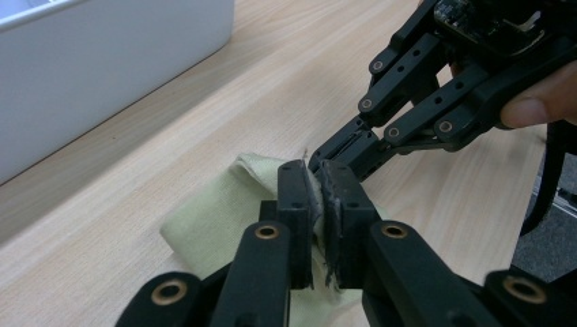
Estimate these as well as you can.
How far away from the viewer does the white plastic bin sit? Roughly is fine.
142 mm from the camera.
